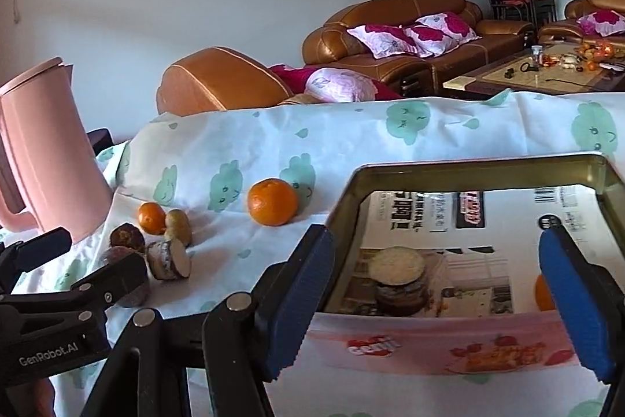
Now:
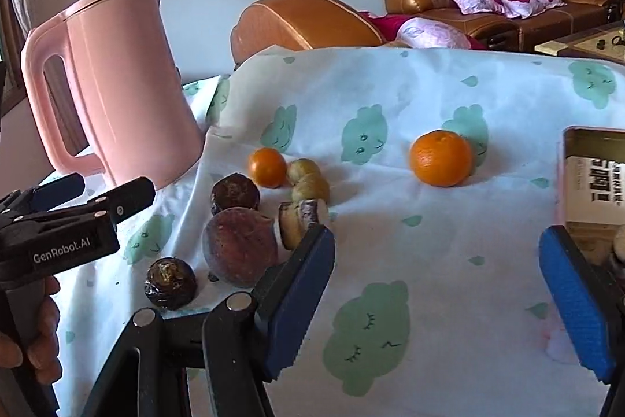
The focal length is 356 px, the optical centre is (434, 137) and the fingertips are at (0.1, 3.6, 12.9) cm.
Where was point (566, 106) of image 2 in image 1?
[380, 146]
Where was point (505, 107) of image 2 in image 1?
[329, 153]
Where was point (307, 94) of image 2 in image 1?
[185, 155]
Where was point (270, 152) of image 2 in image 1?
[152, 205]
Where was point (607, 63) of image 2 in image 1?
[429, 101]
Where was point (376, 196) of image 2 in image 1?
[225, 236]
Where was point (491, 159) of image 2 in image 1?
[315, 199]
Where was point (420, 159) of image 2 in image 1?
[253, 204]
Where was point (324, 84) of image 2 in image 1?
[196, 145]
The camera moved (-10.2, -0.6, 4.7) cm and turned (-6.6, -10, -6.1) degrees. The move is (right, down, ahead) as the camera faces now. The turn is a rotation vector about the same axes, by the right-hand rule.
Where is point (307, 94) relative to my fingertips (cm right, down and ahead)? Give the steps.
Same point in image 1: (185, 155)
Lens distortion: too large to triangulate
Depth ≈ 35.0 cm
Right of the camera ≈ -13.1 cm
Down from the camera ≈ -4.4 cm
Offset = (right, down, depth) - fingertips = (-13.1, -4.4, 35.0) - (0.1, 3.6, 12.9) = (-13.2, -8.0, 22.1) cm
Would the fingertips close on that exact spot? no
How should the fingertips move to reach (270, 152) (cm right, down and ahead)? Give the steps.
Same point in image 1: (152, 205)
Lens distortion: too large to triangulate
Depth ≈ 27.7 cm
Right of the camera ≈ -13.9 cm
Down from the camera ≈ 1.3 cm
Offset = (right, down, depth) - fingertips = (-13.9, 1.3, 27.7) - (0.1, 3.6, 12.9) = (-14.0, -2.3, 14.8) cm
Would the fingertips close on that exact spot? no
